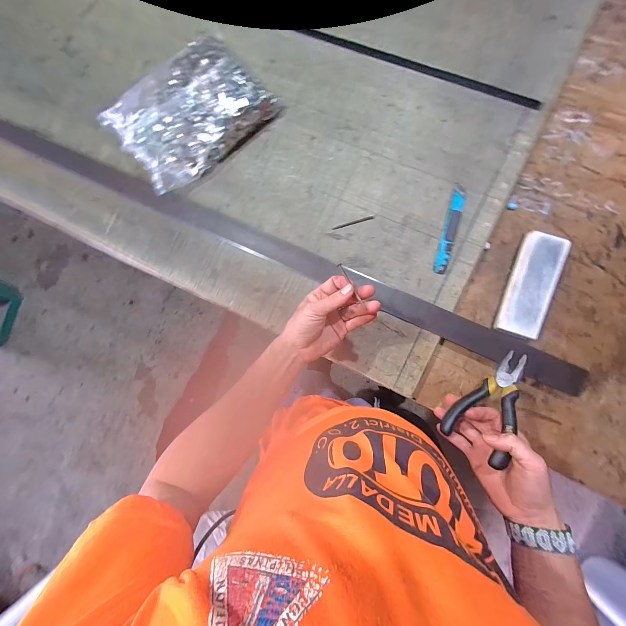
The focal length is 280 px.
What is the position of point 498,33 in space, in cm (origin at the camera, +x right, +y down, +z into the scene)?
(33.1, -50.0, 49.8)

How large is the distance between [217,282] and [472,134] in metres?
0.55

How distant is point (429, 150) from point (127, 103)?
0.56 m

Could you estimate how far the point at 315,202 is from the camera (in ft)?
1.77

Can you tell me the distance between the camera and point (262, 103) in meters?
0.53

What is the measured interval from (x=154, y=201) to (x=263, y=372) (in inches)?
17.95

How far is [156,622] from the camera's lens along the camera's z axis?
15.7 centimetres

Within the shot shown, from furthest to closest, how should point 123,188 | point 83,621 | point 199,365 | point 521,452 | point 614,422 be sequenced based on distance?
point 199,365 → point 123,188 → point 614,422 → point 521,452 → point 83,621

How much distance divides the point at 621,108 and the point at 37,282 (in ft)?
7.74

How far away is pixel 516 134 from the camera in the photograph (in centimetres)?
49.9

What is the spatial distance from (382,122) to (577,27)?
0.39m

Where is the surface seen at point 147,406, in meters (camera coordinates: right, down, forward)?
(-0.859, 0.486, 1.444)

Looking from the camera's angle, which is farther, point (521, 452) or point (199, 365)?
point (199, 365)

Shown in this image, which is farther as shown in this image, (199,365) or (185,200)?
(199,365)

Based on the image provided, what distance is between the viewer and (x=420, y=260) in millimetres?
509

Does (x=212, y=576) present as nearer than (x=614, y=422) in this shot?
Yes

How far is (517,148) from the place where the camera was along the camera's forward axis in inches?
19.66

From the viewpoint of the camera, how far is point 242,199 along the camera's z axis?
1.832 ft

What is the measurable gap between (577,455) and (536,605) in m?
0.29

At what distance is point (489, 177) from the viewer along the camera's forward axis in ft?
1.64

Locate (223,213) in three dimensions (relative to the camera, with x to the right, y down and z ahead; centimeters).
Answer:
(-18.1, -20.0, 56.1)

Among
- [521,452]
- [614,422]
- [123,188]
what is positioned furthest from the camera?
[123,188]

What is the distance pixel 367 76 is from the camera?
21.63 inches
